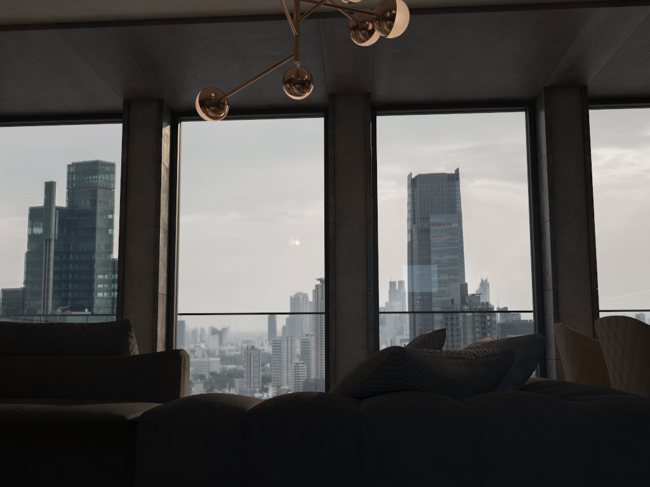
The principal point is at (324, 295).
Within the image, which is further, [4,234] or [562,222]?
[4,234]

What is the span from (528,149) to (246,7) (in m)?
2.86

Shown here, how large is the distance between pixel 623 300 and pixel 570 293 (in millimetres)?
621

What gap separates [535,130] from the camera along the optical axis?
17.1 ft

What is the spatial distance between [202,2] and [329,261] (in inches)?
92.3

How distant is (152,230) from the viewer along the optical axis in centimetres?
510

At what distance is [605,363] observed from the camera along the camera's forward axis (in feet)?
9.41

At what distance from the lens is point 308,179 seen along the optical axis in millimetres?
5331

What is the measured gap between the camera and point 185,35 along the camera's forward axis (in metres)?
4.13

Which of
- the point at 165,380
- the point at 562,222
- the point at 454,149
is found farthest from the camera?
the point at 454,149

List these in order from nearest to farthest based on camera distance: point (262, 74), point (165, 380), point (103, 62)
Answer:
1. point (165, 380)
2. point (262, 74)
3. point (103, 62)

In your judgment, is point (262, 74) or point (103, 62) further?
point (103, 62)

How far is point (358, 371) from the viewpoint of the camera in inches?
49.2

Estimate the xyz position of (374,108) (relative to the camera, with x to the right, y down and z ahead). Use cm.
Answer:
(47, -177, 532)

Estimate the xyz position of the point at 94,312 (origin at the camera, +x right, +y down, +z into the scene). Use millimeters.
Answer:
(-2195, 172, 5333)

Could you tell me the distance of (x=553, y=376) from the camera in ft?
15.7

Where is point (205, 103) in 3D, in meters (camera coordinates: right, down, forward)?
(-0.67, -1.08, 3.17)

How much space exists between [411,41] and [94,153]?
3.21 metres

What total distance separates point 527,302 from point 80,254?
13.9 feet

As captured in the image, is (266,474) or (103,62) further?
(103,62)

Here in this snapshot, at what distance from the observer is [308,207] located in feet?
17.4

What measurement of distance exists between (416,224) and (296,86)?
2.22 metres

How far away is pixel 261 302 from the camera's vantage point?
17.2 feet
